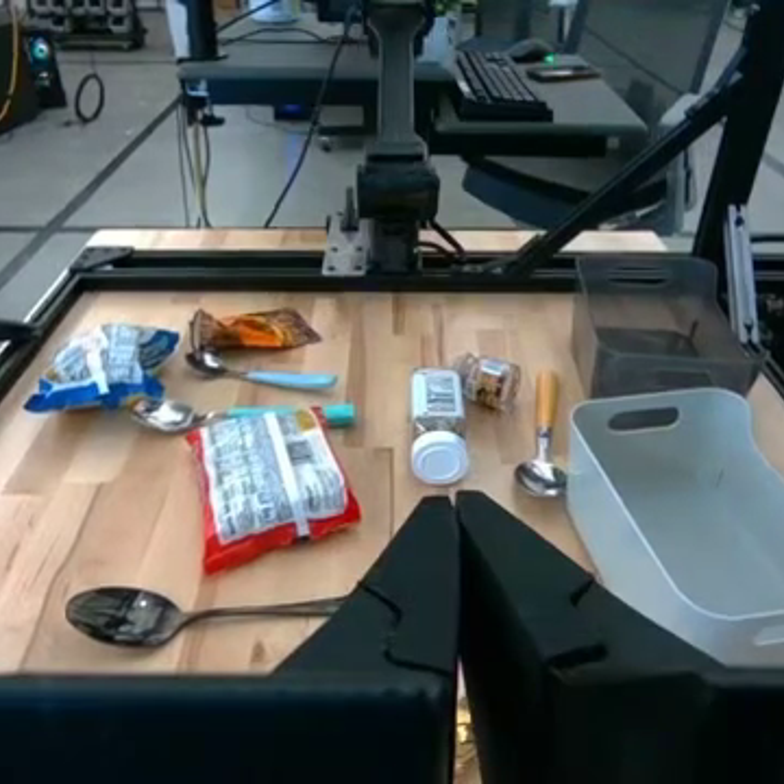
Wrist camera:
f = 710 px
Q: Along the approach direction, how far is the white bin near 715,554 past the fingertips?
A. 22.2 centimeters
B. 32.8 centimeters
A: B.
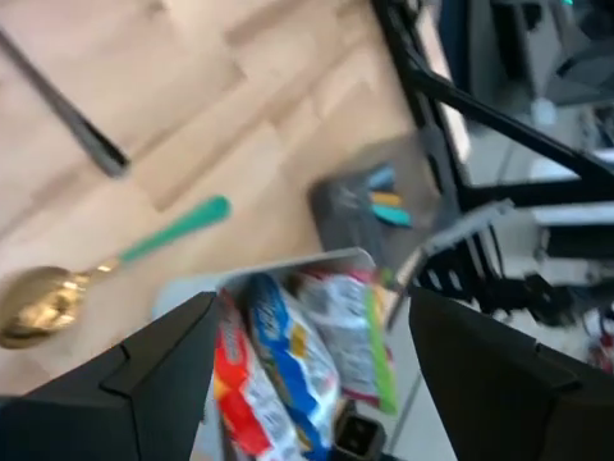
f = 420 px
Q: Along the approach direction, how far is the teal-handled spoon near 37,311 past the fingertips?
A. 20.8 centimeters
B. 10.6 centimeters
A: B.
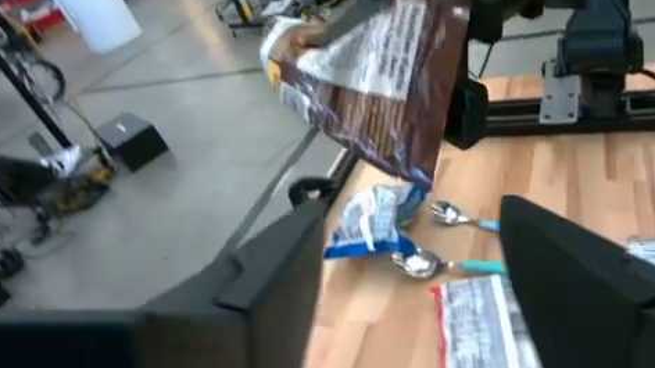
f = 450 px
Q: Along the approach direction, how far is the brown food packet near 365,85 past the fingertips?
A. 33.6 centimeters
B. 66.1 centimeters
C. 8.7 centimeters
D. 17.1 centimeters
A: C.
